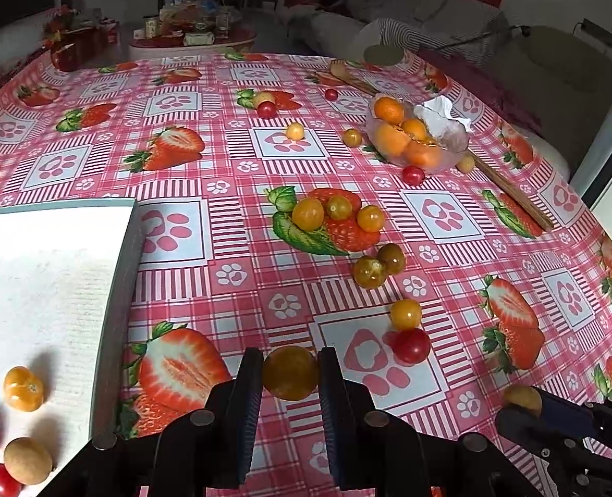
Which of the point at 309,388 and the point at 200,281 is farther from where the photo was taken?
the point at 200,281

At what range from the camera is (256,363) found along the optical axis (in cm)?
10.0

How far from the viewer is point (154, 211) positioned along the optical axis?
22.9cm

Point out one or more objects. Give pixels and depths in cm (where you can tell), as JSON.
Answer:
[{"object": "white tray", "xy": [121, 283], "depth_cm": 15.3}, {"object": "yellow-orange tomato", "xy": [290, 373], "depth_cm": 10.3}, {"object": "yellow tomato", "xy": [23, 388]}]

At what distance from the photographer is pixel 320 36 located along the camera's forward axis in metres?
1.96

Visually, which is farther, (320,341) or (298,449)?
(320,341)

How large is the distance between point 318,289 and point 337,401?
131mm

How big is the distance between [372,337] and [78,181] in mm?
285

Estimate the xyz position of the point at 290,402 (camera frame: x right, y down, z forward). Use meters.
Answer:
(-0.008, 0.081, 0.155)

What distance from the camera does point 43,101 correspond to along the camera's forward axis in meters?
0.35

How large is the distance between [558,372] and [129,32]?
15.184 ft

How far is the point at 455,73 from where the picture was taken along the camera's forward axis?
979 millimetres

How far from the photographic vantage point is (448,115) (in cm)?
41.1

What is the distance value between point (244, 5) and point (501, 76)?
412.3 cm

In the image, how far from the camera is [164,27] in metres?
1.36

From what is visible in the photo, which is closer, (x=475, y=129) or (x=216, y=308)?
(x=216, y=308)

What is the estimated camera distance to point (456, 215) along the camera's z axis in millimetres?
298

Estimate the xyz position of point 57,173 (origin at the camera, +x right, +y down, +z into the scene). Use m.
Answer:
(-0.247, -0.082, 0.247)
